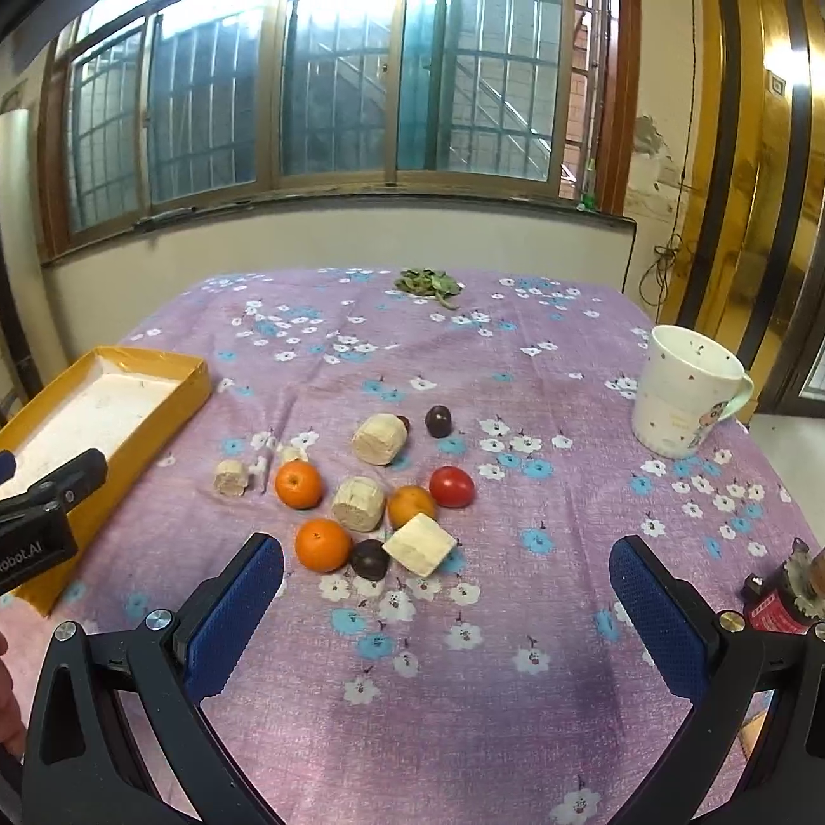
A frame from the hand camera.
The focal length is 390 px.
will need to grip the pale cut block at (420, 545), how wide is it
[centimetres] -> approximately 3.1 centimetres
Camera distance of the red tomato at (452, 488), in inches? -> approximately 10.7 inches
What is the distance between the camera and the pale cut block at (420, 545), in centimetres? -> approximately 22.1 centimetres
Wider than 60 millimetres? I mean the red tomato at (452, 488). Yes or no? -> no
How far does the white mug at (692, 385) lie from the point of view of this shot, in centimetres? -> approximately 28.0 centimetres
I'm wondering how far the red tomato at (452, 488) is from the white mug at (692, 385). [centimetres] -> approximately 21.8 centimetres
